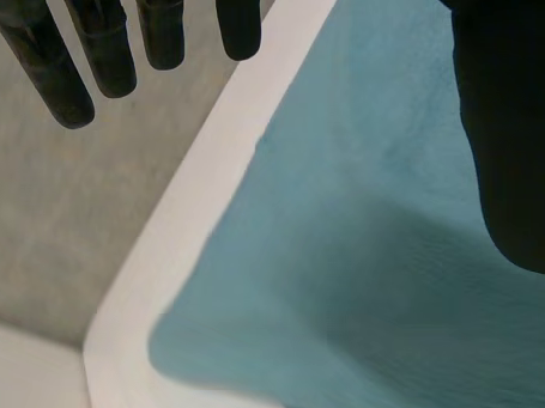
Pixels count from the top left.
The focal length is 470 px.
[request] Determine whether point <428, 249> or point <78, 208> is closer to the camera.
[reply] point <428, 249>
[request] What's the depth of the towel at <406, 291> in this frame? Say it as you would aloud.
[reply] twenty-eight centimetres
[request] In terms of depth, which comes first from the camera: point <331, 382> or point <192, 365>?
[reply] point <331, 382>
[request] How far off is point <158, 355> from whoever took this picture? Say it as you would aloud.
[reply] forty-seven centimetres
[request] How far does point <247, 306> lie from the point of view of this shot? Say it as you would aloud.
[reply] forty centimetres
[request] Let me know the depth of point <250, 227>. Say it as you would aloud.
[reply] forty-five centimetres
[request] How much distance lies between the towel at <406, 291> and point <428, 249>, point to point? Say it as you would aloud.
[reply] three centimetres
